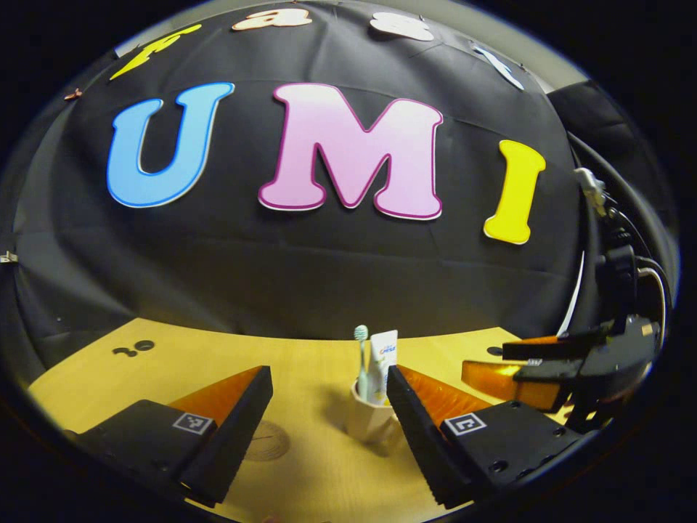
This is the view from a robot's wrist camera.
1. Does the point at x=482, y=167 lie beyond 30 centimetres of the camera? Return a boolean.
True
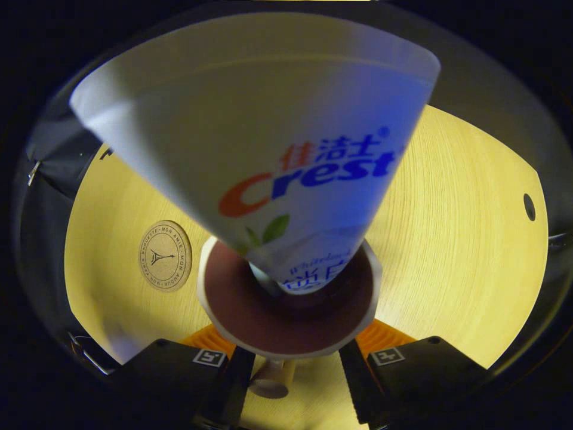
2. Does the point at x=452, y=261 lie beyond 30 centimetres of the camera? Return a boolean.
False
